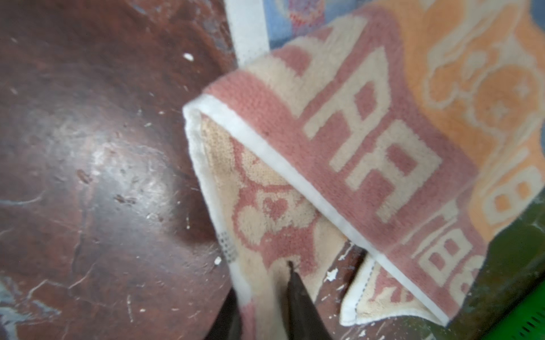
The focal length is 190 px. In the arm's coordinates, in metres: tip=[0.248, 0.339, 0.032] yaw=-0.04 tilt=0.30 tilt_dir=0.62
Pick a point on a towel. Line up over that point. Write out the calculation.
Towel: at (368, 132)
Spot straight below the gripper: (254, 249)
Error right in the picture: about 0.055 m
Error up in the picture: about 0.065 m
Picture right, in the arm's axes = (cos(yaw), sin(yaw)) = (cos(-0.04), sin(-0.04)) = (0.999, -0.040)
Picture up, in the arm's axes = (-sin(yaw), cos(yaw)) = (0.040, 0.999)
Move = error right * picture right + error up * picture up = 0.055 * (0.999, -0.040) + 0.065 * (0.040, 0.999) = (0.058, 0.063) m
Target = tip + move = (0.248, 0.339) + (0.058, 0.063) = (0.306, 0.402) m
Distance to move = sqrt(0.058^2 + 0.063^2) = 0.086 m
Lined up before moving (within 0.02 m)? 0.086 >= 0.02, so no
